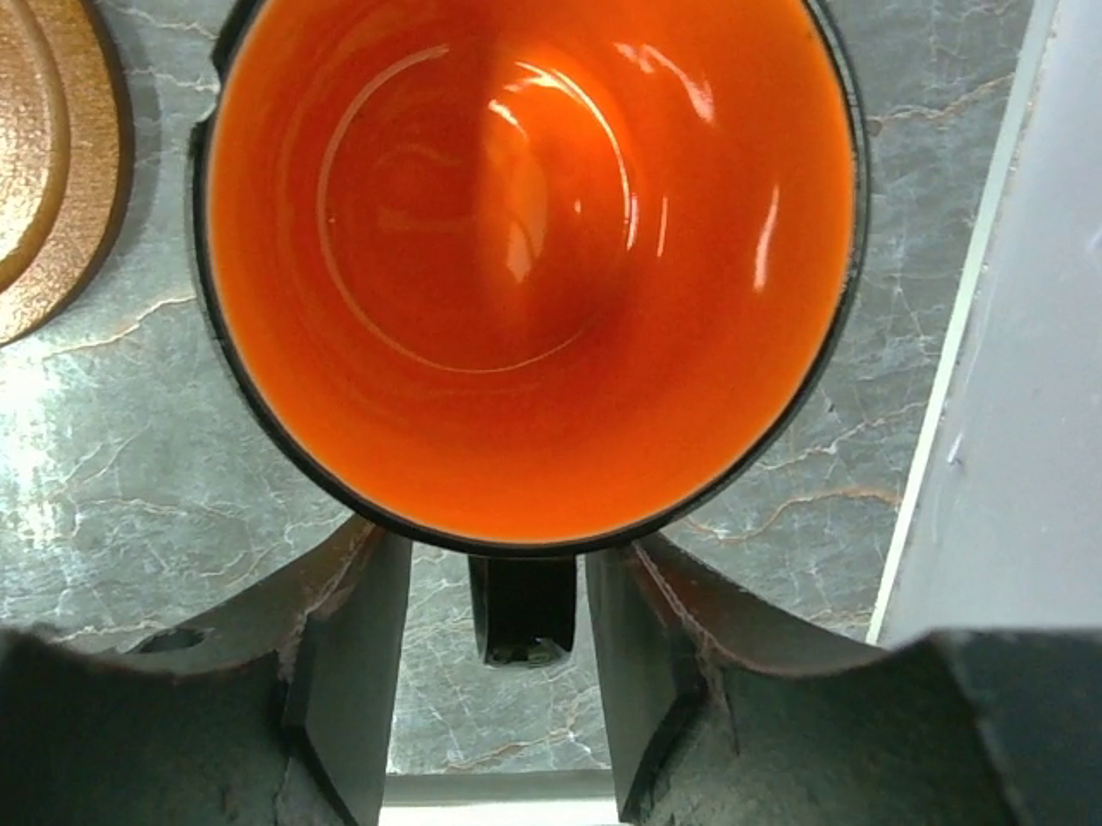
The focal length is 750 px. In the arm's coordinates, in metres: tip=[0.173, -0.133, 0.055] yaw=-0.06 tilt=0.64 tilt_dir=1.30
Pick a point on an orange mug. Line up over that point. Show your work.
Orange mug: at (532, 188)
Going straight down, the gripper lands at: (498, 499)
Offset right in the image ≈ 0.011 m
Offset up in the image ≈ 0.060 m
Image right, in the arm's axes = (cos(yaw), sin(yaw)) = (cos(-0.06), sin(-0.06)) = (0.998, -0.060)
Image up, in the arm's axes = (-sin(yaw), cos(yaw)) = (0.060, 0.998)
Move = offset right · image right + offset up · image up = 0.011 · (0.998, -0.060) + 0.060 · (0.060, 0.998) = (0.015, 0.059) m
Goal = tip + move = (0.173, -0.133) + (0.015, 0.059) = (0.188, -0.074) m
Length of the move = √(0.015² + 0.059²) = 0.061 m
Lined up before moving (within 0.02 m)? 0.061 ≥ 0.02, so no
